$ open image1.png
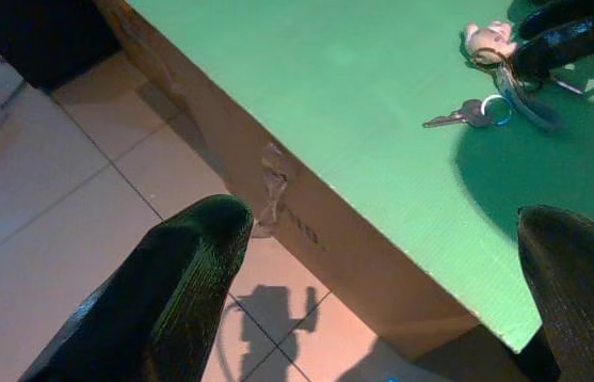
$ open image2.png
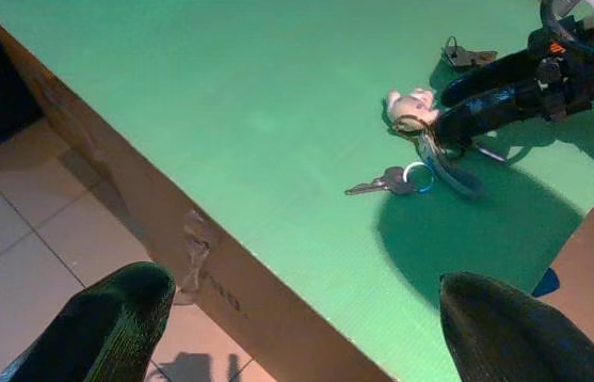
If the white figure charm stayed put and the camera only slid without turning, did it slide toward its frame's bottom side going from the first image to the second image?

No

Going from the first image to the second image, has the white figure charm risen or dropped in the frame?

Dropped

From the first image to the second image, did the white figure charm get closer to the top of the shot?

No

